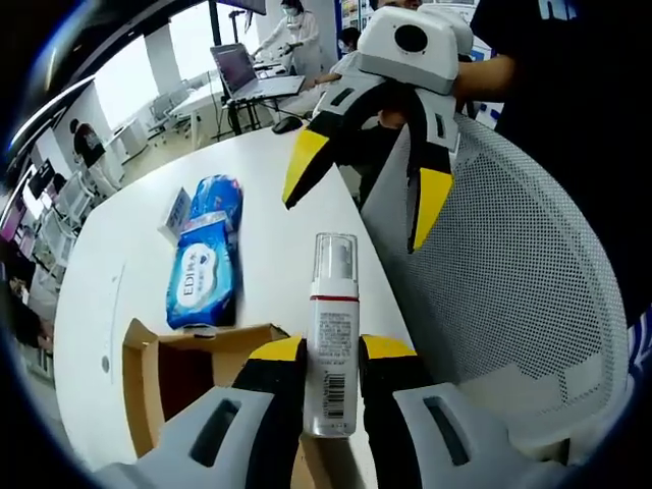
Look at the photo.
Question: depth from camera for the pump bottle near (x=331, y=346)
Measure in cm.
Answer: 9.9 cm

Question: From where the camera is, is the spot at pixel (x=352, y=276) the more distant one compared to the open shoe box near (x=168, y=357)? Return a boolean.
Answer: false

Question: Checking: how far is the white table near (x=275, y=265) from my camera right now, in cm?
Answer: 32.5 cm

Question: Please report the distance between the lens and the spot at pixel (x=402, y=169). Measure in cm.
Answer: 28.4 cm

